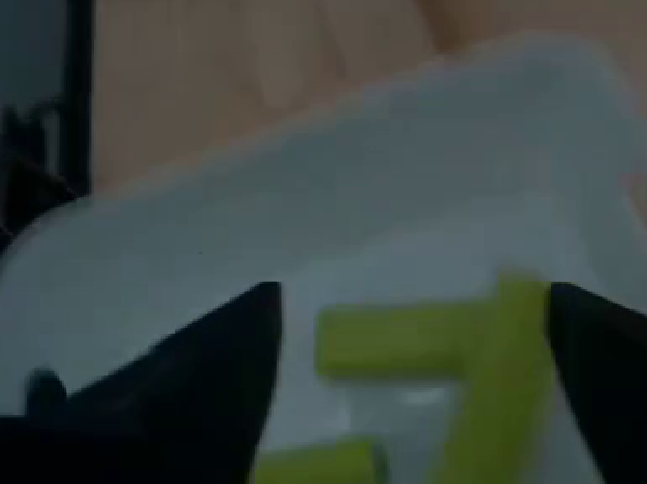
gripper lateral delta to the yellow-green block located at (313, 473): 0.029m to the left
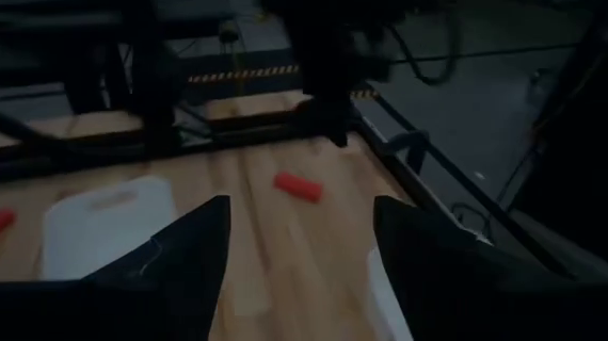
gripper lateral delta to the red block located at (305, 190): 0.040m to the right
